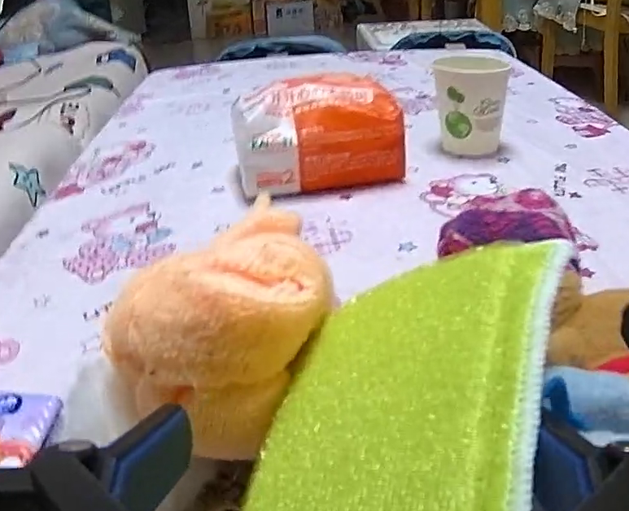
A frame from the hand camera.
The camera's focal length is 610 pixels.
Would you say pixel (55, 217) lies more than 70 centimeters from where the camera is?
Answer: No
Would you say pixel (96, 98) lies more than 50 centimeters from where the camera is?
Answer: Yes
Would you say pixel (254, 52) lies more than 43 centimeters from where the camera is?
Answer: Yes
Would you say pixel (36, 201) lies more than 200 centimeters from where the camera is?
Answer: No
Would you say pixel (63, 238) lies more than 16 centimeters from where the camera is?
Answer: Yes
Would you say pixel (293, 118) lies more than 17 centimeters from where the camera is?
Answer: Yes
